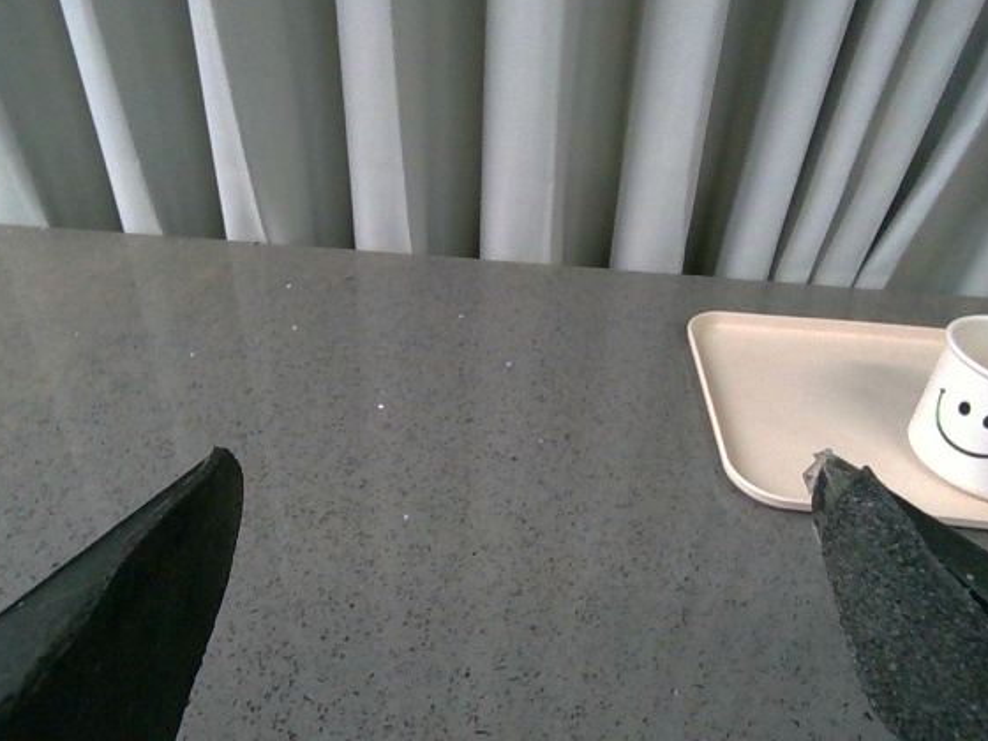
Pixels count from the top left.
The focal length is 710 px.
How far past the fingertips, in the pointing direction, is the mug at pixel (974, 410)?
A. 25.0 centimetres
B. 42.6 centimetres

A. 25.0 centimetres

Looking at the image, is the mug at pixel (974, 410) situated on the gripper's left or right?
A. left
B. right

B. right

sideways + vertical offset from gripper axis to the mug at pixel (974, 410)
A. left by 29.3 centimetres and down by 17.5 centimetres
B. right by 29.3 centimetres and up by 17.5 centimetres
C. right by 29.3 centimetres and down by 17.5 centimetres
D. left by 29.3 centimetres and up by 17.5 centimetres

C. right by 29.3 centimetres and down by 17.5 centimetres

